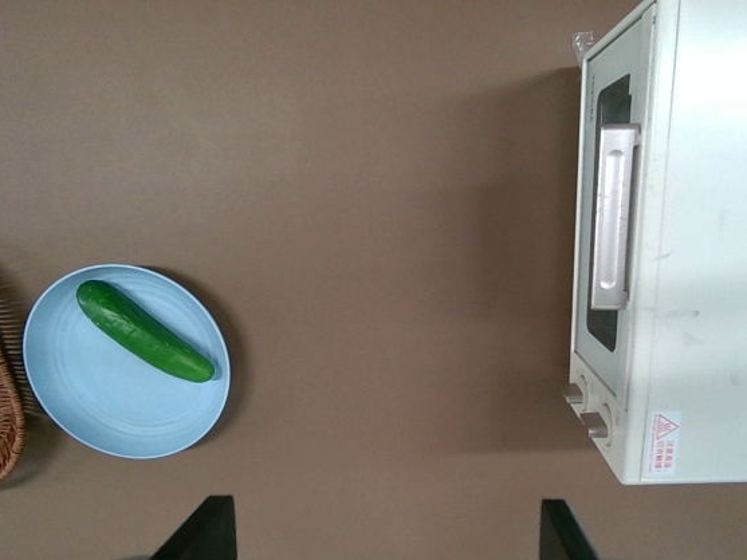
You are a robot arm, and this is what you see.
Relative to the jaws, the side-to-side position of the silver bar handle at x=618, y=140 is 0.14 m to the right.
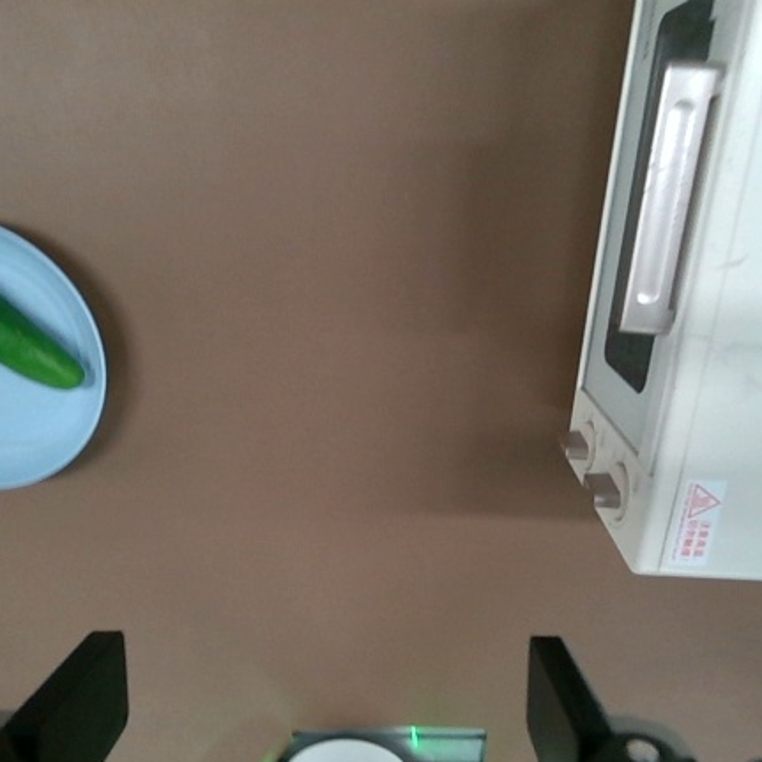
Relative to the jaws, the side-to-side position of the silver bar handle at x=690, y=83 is 0.16 m to the right.
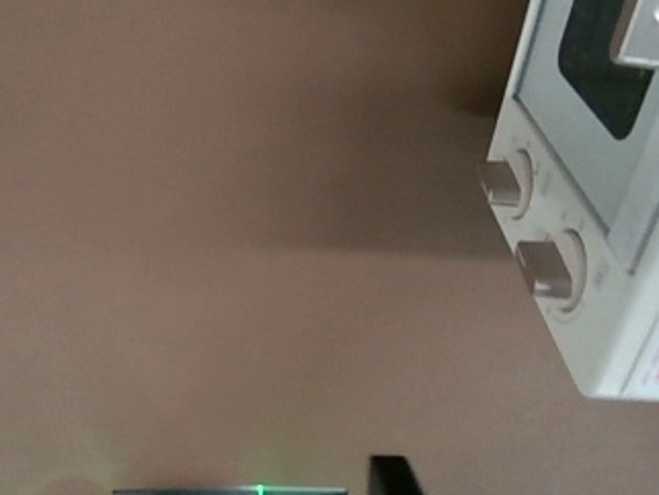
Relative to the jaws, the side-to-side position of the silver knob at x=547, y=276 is 0.15 m to the right.
